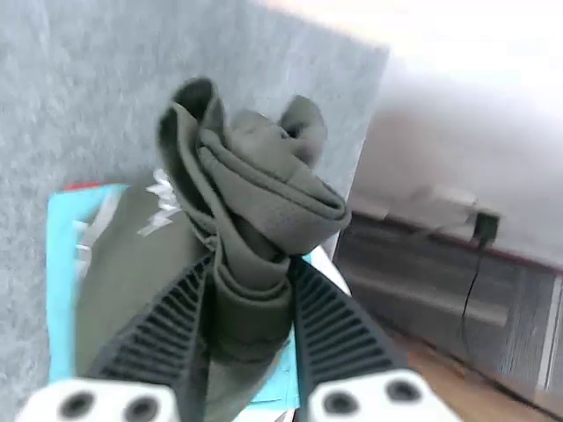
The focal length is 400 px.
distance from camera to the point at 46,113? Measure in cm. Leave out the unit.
28.5
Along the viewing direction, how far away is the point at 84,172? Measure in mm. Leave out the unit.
283
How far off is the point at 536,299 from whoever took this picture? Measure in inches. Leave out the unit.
40.1
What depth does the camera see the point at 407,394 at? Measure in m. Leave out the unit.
0.077
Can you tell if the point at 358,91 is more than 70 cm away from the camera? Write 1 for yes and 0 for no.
0
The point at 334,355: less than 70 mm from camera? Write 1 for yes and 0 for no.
0
